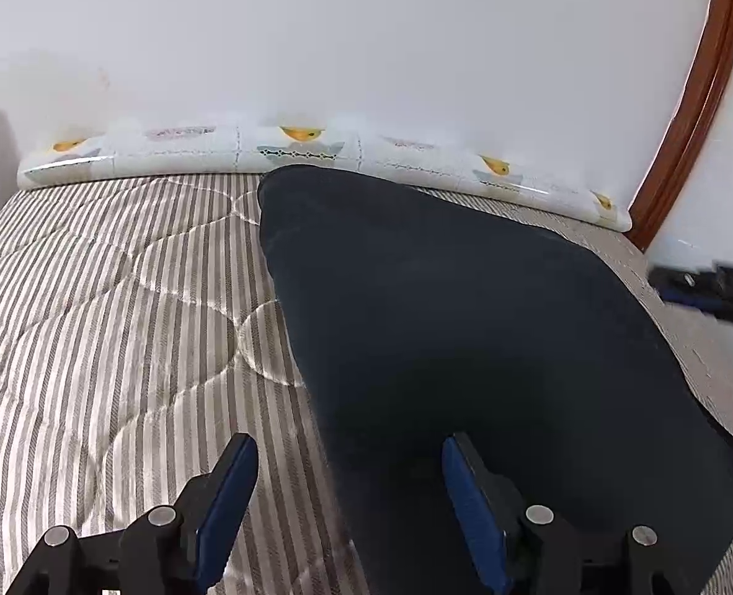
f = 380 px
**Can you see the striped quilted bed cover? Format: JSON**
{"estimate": true}

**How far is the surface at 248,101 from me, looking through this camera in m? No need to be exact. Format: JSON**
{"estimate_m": 0.33}

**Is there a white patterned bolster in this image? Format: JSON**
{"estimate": true}

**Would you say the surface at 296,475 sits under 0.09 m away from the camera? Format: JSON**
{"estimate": false}

